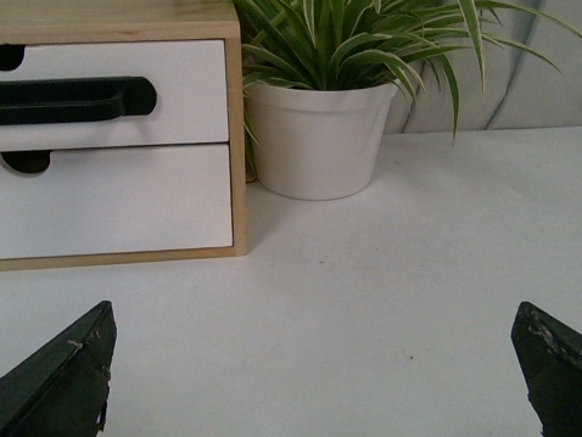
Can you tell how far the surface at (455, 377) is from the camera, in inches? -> Estimated at 13.8 in.
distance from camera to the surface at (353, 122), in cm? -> The camera is 49.2 cm from the surface at (353, 122).
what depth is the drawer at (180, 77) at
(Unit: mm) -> The camera is 349 mm from the drawer at (180, 77).
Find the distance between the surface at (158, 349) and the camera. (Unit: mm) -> Approximately 363 mm.
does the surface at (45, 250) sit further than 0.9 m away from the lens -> no
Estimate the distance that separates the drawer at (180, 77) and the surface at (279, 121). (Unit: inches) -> I'd say 6.2 in.
